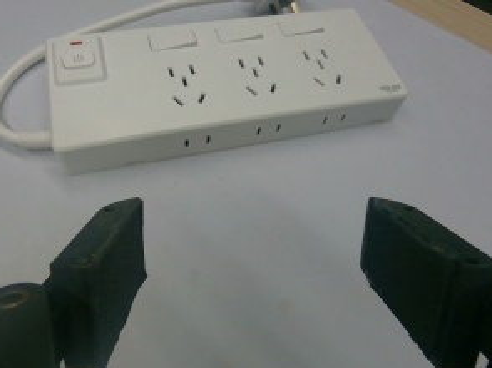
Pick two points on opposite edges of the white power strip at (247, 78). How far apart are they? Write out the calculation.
Actual size ≈ 21.5 cm
Edges: (51, 108), (384, 58)
Apparent size = √((384 - 51)² + (108 - 58)²) = 337 px
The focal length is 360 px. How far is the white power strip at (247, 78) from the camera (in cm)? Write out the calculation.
Depth = focal length × actual size / apparent size = 360 × 21.5 / 337 = 23.0 cm
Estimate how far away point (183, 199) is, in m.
0.205
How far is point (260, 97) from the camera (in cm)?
21.9
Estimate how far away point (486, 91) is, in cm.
26.7
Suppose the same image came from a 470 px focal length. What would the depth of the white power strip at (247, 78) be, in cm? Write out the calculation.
Depth = focal length × actual size / apparent size = 470 × 21.5 / 337 = 30.0 cm
